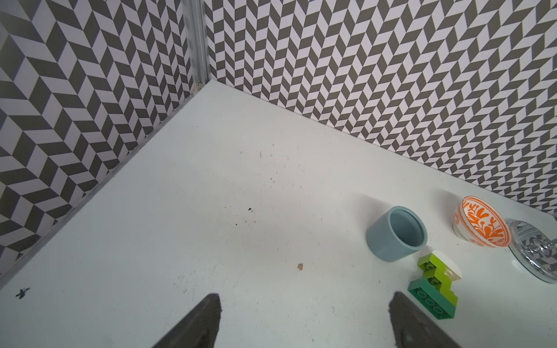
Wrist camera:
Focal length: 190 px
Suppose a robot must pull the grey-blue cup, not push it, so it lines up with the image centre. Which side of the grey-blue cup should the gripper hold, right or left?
left
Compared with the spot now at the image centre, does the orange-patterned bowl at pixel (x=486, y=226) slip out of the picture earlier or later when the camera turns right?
later
